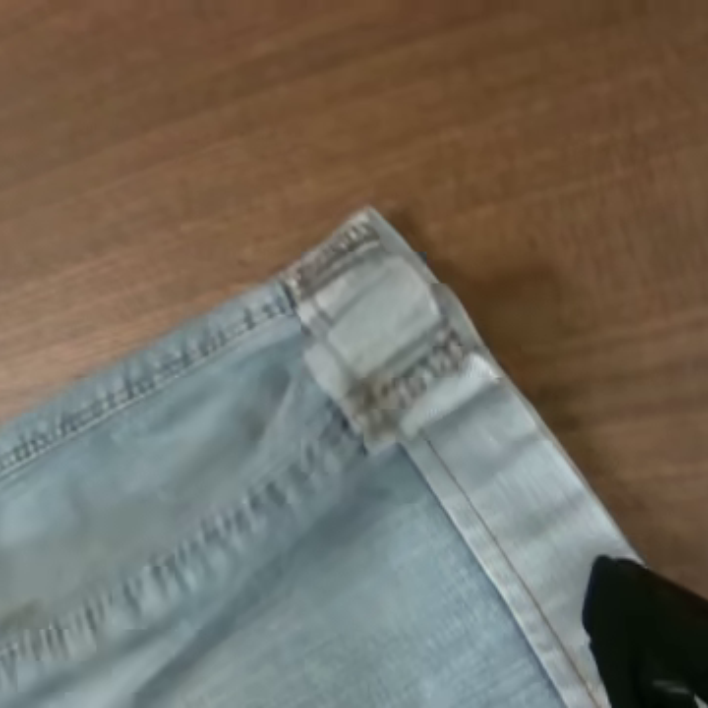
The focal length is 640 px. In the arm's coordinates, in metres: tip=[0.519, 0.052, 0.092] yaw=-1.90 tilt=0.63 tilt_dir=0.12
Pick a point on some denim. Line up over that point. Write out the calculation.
Denim: at (286, 522)
Spot straight below the gripper: (398, 512)
Offset right in the picture ≈ -0.035 m
Offset up in the picture ≈ -0.005 m
Picture right, in the arm's axes = (cos(yaw), sin(yaw)) = (cos(-1.90), sin(-1.90)) = (-0.323, -0.946)
Picture up, in the arm's axes = (-sin(yaw), cos(yaw)) = (0.946, -0.323)
Move = offset right × picture right + offset up × picture up = -0.035 × (-0.323, -0.946) + (-0.005) × (0.946, -0.323) = (0.007, 0.035) m
Target = tip + move = (0.519, 0.052) + (0.007, 0.035) = (0.526, 0.087) m
Length of the move = √(0.007² + 0.035²) = 0.036 m
Lined up before the move (within 0.02 m)? 0.036 ≥ 0.02, so no
